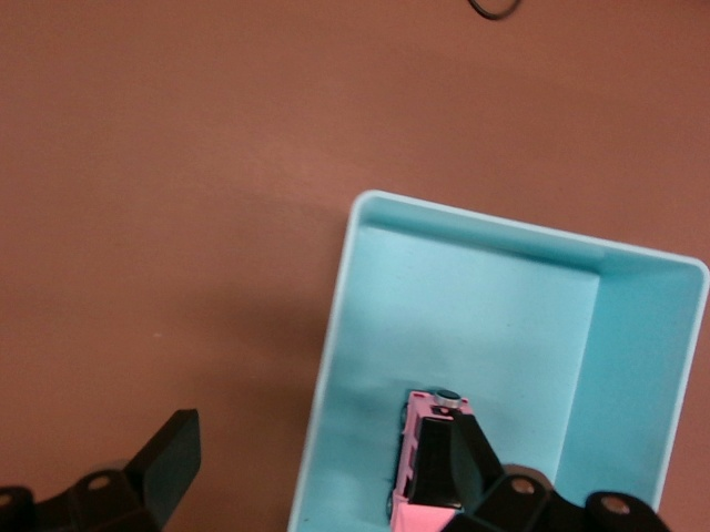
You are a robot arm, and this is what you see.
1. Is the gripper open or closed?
open
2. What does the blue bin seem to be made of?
plastic
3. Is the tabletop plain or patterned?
plain, no pattern
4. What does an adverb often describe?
An adverb often describes a verb, such as how an action is done.
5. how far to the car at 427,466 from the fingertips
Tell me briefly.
approx 18.5 cm
